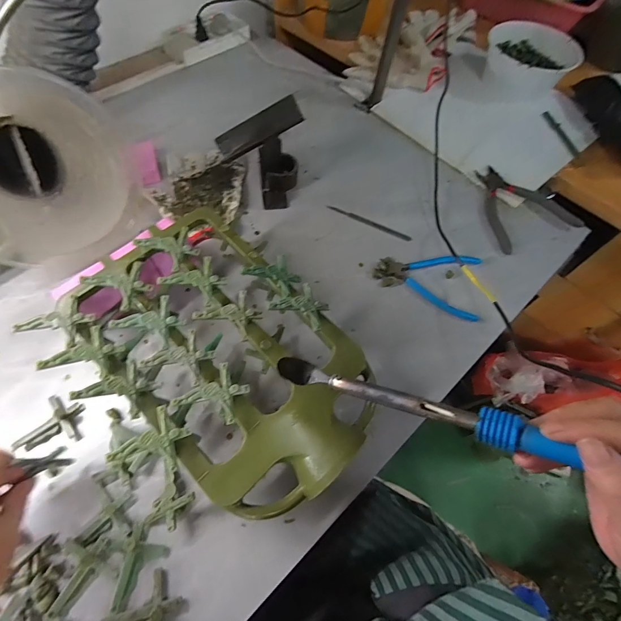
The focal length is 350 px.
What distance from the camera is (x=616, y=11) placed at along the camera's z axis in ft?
2.56

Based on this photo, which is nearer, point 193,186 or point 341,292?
point 341,292

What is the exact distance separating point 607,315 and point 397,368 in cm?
54.5

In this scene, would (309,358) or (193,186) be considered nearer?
(309,358)

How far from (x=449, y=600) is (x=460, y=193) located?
0.55 metres

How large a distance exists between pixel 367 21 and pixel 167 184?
61.7 centimetres

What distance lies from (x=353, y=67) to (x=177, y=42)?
0.39 meters

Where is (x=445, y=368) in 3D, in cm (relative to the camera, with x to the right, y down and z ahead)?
(17.0, 7.3, 43.8)

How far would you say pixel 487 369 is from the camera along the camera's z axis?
2.609 feet

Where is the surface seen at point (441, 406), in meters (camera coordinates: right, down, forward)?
(0.097, 0.071, 0.259)

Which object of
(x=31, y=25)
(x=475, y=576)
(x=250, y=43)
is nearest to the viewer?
(x=475, y=576)

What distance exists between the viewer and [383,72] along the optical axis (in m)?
0.65

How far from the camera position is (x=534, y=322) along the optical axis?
83.5cm

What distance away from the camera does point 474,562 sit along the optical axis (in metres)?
0.40

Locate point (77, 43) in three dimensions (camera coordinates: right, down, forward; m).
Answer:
(-0.335, -0.382, 0.501)

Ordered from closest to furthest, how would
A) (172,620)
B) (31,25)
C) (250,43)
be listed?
(172,620), (31,25), (250,43)

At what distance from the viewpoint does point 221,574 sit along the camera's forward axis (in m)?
0.33

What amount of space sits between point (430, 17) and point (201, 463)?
3.354 feet

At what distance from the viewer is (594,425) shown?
20.7cm

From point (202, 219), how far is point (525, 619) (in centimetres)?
47.8

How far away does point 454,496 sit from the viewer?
3.615 feet

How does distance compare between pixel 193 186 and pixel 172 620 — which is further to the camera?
pixel 193 186

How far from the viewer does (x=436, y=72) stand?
696 mm
